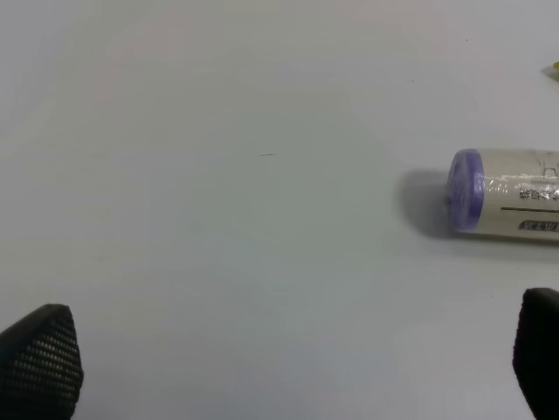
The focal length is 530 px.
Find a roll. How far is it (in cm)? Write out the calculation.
Position in the image: (507, 192)
Opposite edges: (501, 237), (503, 148)
Span in pixels = sqrt((503 - 501)**2 + (237 - 148)**2) = 89 px
Real span ~ 6.2 cm
Depth = focal length * real span / span in pixels = 530 * 6.2 / 89 = 36.9 cm
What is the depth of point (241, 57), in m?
0.513
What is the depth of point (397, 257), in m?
0.399
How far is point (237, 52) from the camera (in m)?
0.517
